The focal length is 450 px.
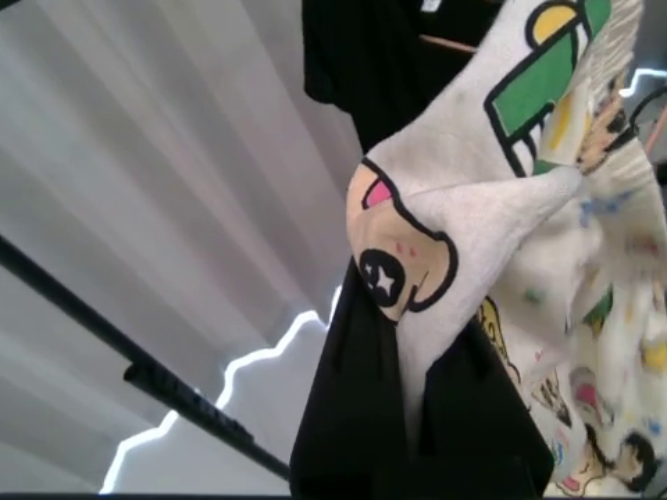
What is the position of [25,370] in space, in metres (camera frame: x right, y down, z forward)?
(-0.703, 0.275, 1.049)

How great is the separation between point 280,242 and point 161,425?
2.100 feet

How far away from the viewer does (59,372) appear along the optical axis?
1.100 m

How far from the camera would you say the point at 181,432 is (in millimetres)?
1280

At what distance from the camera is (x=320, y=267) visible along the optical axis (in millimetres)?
1345

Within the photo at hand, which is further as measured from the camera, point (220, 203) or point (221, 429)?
point (220, 203)

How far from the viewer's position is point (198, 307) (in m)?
1.212

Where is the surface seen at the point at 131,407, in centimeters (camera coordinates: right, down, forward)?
(-55.9, 43.8, 126.4)

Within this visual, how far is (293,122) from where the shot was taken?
1053mm

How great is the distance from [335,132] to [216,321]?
611 mm

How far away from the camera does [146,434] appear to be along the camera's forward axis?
4.281ft

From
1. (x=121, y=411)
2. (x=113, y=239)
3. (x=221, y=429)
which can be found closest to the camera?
(x=221, y=429)

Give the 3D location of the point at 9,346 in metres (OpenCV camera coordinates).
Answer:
(-0.702, 0.210, 0.995)

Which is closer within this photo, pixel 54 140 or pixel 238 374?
pixel 54 140

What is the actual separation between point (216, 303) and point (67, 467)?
1.867 ft

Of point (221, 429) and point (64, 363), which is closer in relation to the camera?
point (221, 429)

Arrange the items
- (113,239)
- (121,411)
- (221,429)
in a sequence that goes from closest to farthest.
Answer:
(221,429) → (113,239) → (121,411)

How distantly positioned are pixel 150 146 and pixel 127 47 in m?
0.188

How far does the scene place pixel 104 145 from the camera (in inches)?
33.84

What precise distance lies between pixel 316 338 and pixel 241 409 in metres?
0.290

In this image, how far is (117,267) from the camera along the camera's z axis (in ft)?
3.350

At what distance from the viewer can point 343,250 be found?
136.3 cm

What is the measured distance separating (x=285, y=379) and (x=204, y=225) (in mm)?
509
